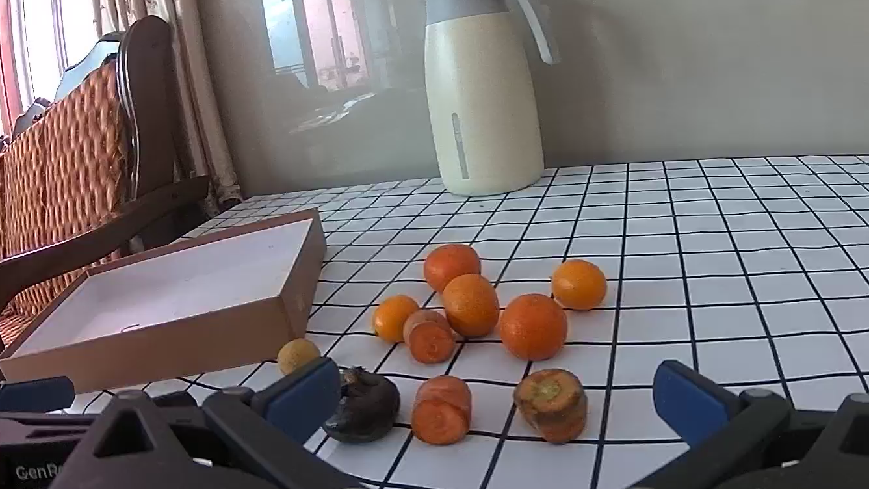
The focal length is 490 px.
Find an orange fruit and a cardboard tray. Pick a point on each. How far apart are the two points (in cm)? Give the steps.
Orange fruit: pixel (533, 324), depth ≈ 26.4 cm
Cardboard tray: pixel (208, 316), depth ≈ 28.7 cm
Gap across the image ≈ 21.6 cm
Depth gap = 28.7 − 26.4 = 2.3 cm
Straight-line distance = √(gap across the image² + depth gap²) = √(21.6² + 2.3²) = 21.7 cm
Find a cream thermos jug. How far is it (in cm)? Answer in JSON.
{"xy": [476, 66], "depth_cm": 52.1}
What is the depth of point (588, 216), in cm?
47.1
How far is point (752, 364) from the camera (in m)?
0.23
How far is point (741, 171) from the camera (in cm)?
52.2
